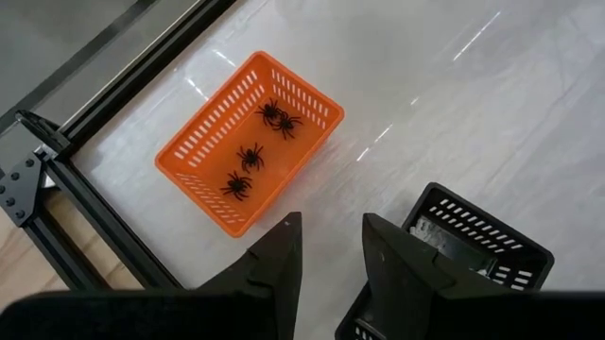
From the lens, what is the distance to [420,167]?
1.046 ft

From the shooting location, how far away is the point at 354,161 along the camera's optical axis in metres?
0.327

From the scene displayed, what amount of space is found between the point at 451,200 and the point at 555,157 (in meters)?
0.143

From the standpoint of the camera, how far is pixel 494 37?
345 mm

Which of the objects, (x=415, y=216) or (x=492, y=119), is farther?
(x=492, y=119)

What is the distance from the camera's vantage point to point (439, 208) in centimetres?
28.2

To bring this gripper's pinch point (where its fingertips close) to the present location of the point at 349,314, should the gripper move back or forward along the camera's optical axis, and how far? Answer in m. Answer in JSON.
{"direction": "forward", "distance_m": 0.137}

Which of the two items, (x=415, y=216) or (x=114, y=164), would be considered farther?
(x=114, y=164)

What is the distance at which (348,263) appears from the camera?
0.303m

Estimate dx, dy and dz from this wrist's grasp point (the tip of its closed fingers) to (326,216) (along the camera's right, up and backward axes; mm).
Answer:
(12, -26, -207)

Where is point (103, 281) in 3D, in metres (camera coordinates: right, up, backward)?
(-0.210, -0.114, -0.316)

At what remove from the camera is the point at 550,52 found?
335mm

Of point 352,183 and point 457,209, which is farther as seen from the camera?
point 352,183

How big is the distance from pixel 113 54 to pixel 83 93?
0.239 m

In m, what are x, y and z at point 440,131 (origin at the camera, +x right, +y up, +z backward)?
(0.144, 0.044, -0.326)

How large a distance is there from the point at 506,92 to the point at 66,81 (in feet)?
6.054

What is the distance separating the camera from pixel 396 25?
36.0cm

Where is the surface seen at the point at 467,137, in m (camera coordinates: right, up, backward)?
(0.171, 0.037, -0.322)

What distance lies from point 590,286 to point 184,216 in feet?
1.313

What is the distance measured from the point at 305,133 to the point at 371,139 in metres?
0.071

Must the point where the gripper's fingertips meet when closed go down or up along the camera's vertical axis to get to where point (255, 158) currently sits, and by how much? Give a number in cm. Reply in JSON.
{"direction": "up", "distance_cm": 3.5}

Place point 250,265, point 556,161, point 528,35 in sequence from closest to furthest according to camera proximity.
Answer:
point 250,265
point 556,161
point 528,35

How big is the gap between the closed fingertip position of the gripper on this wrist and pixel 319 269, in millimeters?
210

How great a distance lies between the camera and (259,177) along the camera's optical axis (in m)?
0.327

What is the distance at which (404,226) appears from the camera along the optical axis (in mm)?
256

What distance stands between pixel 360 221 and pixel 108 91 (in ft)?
1.060

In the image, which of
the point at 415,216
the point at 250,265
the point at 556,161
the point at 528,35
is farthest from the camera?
the point at 528,35
